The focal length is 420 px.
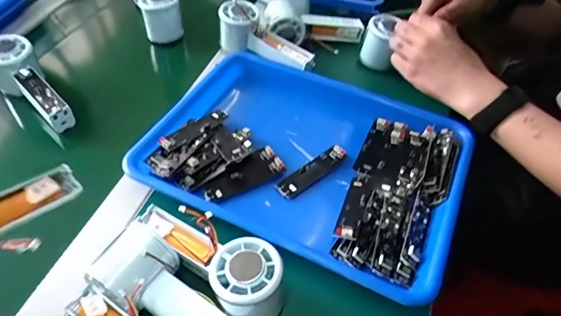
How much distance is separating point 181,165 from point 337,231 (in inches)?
7.04

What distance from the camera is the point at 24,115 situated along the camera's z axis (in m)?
0.570

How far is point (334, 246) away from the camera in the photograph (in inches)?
15.59

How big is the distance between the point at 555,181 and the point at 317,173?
0.256 meters

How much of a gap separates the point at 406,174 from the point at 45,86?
443 millimetres

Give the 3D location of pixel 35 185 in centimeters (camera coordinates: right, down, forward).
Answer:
(-19.5, 2.2, 32.9)

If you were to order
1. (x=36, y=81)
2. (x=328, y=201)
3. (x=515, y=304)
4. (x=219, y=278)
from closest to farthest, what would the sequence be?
(x=219, y=278), (x=328, y=201), (x=36, y=81), (x=515, y=304)

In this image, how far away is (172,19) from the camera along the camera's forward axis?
0.626m

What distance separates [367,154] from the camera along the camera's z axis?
0.484 meters

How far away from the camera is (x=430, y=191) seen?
1.462ft

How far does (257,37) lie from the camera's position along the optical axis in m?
0.581

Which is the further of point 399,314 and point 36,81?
point 36,81

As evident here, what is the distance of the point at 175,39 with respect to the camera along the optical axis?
638mm

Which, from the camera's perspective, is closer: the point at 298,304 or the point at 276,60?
the point at 298,304

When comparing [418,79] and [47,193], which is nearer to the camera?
[47,193]

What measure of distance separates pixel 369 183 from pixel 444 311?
435 millimetres

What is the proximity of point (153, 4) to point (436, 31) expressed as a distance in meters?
0.394

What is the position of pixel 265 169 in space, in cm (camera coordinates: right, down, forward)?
(-1.7, 1.3, 46.6)

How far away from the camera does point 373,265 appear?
0.382 meters

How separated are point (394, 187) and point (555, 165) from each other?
171mm

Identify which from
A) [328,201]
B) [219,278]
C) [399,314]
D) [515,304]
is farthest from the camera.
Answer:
[515,304]

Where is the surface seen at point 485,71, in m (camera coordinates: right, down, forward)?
(0.238, -0.100, 0.486)

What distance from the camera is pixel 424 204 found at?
1.431 feet
